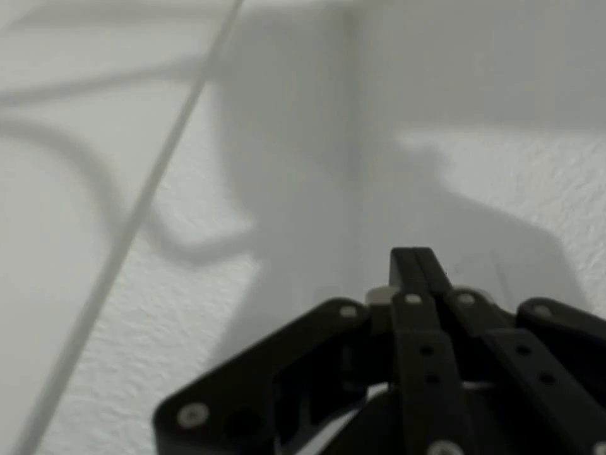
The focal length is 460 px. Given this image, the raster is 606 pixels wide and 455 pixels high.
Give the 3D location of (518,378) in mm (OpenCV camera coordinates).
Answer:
(41, 29, 87)

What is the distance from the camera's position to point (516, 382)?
86mm

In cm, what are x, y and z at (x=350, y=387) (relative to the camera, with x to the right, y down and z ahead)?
(1.3, 4.3, 12.3)

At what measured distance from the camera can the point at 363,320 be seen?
118mm

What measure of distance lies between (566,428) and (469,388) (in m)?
0.023

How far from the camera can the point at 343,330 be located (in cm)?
11.2

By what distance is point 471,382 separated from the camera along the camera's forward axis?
10.1cm

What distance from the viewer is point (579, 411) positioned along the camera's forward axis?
75 mm

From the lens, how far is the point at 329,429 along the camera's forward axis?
11.4cm

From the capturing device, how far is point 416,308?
12.1cm

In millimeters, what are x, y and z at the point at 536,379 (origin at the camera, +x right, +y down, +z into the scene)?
(44, 29, 86)

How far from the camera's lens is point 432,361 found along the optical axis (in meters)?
0.092

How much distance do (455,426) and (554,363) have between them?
1.25 inches

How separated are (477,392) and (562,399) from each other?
0.055 feet

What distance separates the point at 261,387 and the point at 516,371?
5.0 cm

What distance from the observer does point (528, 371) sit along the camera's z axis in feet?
0.291
